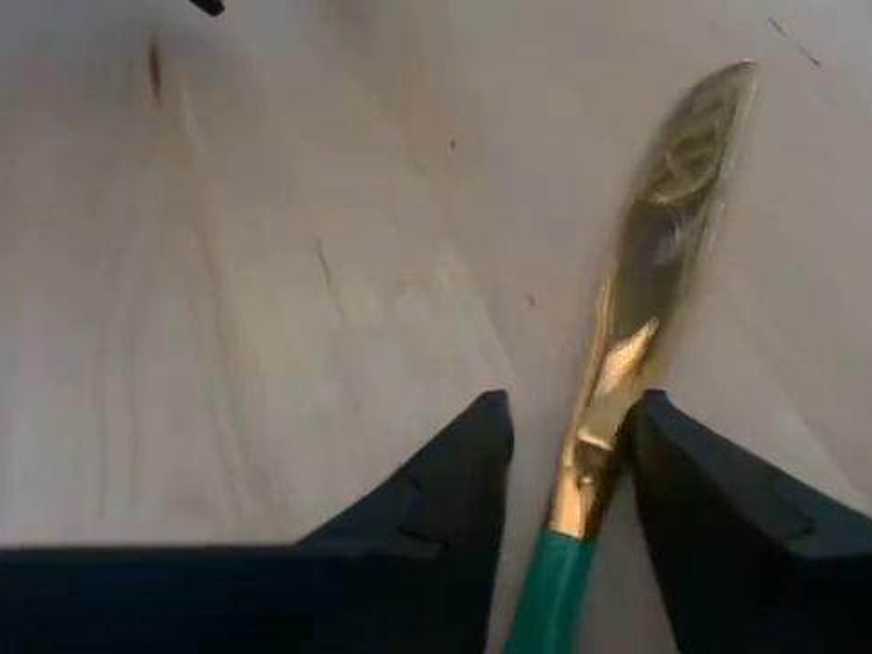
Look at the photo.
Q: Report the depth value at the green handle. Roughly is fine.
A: Approx. 3 inches
